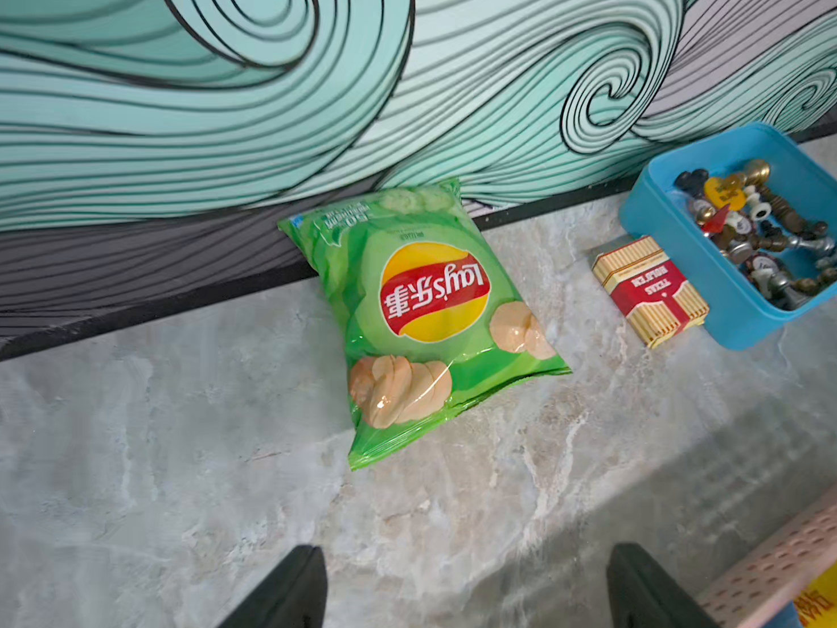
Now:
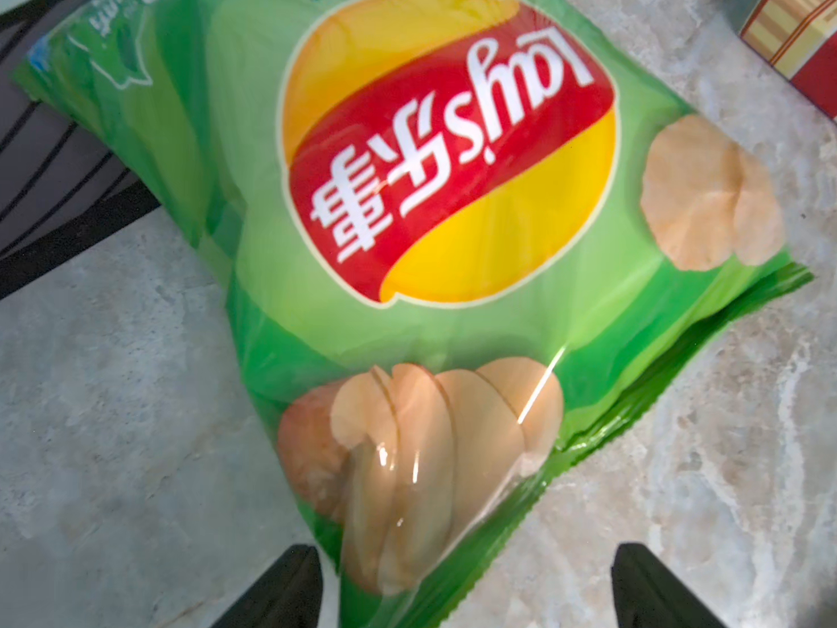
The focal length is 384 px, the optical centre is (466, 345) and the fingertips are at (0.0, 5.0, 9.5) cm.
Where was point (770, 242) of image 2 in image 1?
[545, 351]
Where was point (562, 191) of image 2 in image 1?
[465, 314]
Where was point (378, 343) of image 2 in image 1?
[394, 348]
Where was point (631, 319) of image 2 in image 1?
[480, 361]
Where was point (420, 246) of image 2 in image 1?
[416, 320]
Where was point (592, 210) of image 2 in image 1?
[472, 322]
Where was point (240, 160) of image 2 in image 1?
[366, 280]
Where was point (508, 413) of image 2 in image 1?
[431, 379]
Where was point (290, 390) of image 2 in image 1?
[361, 356]
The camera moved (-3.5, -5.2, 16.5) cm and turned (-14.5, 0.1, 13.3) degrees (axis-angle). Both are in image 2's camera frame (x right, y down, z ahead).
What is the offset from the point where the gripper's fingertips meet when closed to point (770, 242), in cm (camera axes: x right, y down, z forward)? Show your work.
Same point in image 1: (545, 351)
Lens distortion: small
Corrected for the turn = (545, 351) rotated by (14.5, -0.1, -13.3) degrees = (535, 234)
Parallax in x = 535 - 770 = -235 px
Pixels from centre = 535 - 466 = 69 px
Depth = (focal length · move right - pixels from centre · move ahead) / parallax = (384 · (-3.5) - 69 · 16.5) / (-235) = (-1344 - 1138.5) / (-235) = -2482.5 / (-235) = 10.6 cm
Right of the camera = (x - centre x) · depth / focal length = (770 - 466) · 10.6 / 384 = 8.4 cm
Down from the camera = (y - centre y) · depth / focal length = (242 - 345) · 10.6 / 384 = -2.8 cm
From the fingertips = (right, down, depth) - fingertips = (8.4, -2.8, 10.6) - (0.0, 5.0, 9.5) = (8.4, -7.8, 1.1) cm
Between the fingers? no
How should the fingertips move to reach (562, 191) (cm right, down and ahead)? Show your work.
Same point in image 1: (465, 314)
Lens distortion: small
Corrected for the turn = (465, 314) rotated by (14.5, -0.1, -13.3) degrees = (445, 214)
Parallax in x = 445 - 562 = -117 px
Pixels from centre = 445 - 466 = -21 px
Depth = (focal length · move right - pixels from centre · move ahead) / parallax = (384 · (-3.5) - (-21) · 16.5) / (-117) = (-1344 - (-346.5)) / (-117) = -997.5 / (-117) = 8.5 cm
Right of the camera ≈ 2.1 cm
Down from the camera ≈ -3.2 cm
From the fingertips = (right, down, depth) - fingertips = (2.1, -3.2, 8.5) - (0.0, 5.0, 9.5) = (2.1, -8.2, -1.0) cm
Between the fingers? no
